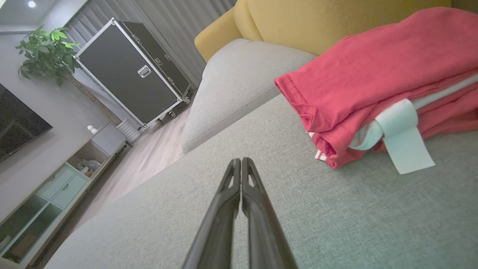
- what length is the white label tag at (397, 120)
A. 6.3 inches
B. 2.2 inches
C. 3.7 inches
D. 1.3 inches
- B
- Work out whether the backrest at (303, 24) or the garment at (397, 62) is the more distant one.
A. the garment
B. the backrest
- B
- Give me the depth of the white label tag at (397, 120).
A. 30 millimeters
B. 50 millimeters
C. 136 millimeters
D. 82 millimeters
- C
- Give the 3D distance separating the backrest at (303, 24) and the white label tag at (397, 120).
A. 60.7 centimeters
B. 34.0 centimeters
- A
